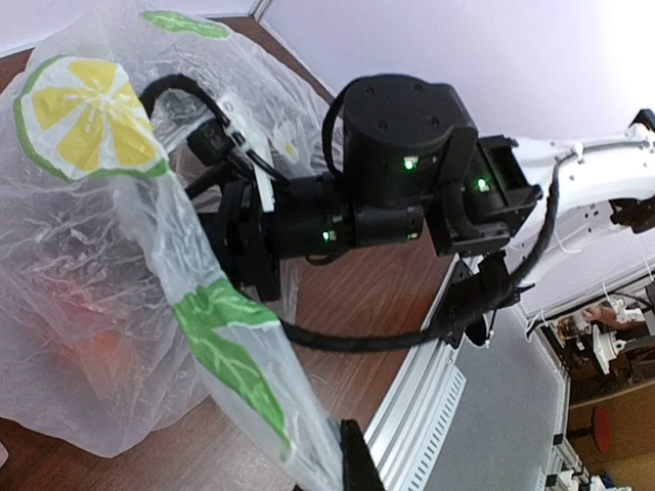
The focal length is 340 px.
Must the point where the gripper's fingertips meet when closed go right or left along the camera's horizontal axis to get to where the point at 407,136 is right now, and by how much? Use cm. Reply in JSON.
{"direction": "right", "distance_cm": 3.2}

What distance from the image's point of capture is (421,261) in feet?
1.944

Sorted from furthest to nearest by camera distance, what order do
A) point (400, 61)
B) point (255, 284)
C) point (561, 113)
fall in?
point (400, 61) > point (561, 113) > point (255, 284)

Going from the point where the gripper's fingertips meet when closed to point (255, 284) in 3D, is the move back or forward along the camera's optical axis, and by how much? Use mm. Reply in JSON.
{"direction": "forward", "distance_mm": 115}

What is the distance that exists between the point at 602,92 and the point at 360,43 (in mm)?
493

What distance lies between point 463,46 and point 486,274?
428 mm

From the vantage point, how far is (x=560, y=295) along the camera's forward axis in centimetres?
68.7

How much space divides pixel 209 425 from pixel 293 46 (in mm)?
780

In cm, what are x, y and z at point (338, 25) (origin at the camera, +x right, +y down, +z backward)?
(0.4, -49.9, -63.3)

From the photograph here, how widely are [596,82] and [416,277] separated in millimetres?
498

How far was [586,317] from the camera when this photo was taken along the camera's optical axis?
2.728 ft

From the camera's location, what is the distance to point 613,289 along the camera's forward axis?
1.944 ft

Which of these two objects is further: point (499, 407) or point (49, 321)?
point (499, 407)

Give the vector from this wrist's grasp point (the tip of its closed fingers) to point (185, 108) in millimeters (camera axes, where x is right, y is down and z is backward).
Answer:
(-85, -135, -75)

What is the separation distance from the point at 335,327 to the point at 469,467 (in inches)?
12.56

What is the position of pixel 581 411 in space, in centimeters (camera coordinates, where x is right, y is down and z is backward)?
(200.1, 127.1, -212.1)

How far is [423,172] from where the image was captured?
0.171 m

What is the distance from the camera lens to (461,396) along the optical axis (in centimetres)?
49.9

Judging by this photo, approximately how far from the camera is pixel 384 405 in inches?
16.12

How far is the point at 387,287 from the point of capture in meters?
0.509

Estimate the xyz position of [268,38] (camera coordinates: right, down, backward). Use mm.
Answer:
(-147, -474, -640)

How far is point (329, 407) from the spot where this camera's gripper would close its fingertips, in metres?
0.297

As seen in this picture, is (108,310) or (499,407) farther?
(499,407)

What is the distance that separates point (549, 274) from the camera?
68.1 centimetres

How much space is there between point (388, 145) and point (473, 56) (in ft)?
1.840

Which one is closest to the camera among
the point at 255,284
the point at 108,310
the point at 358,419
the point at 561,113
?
the point at 255,284
